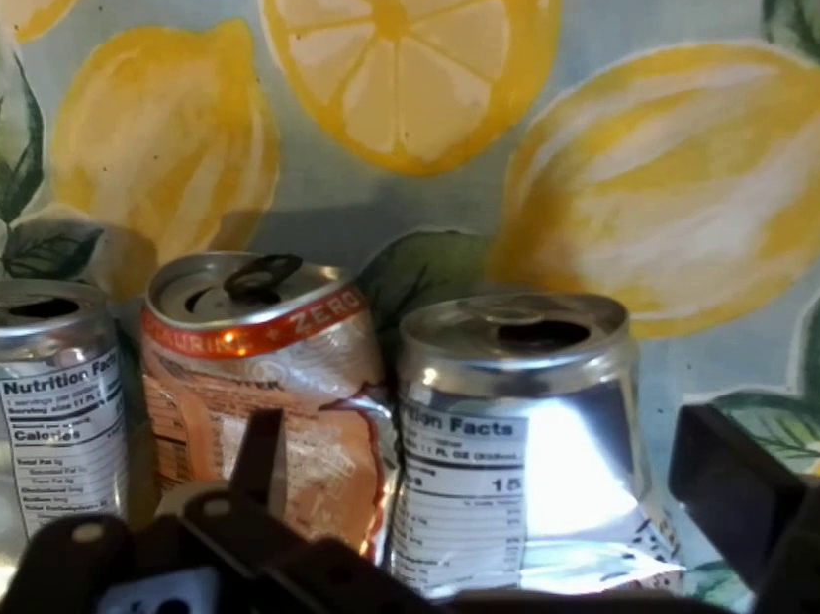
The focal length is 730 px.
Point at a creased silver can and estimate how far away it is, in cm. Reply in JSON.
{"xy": [532, 447], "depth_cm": 16.0}
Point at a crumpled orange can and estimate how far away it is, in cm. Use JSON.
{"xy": [315, 406], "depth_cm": 17.8}
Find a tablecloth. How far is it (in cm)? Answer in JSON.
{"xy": [393, 81], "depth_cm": 19.3}
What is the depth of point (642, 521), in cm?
17.6
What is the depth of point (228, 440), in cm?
21.3
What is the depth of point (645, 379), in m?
0.201
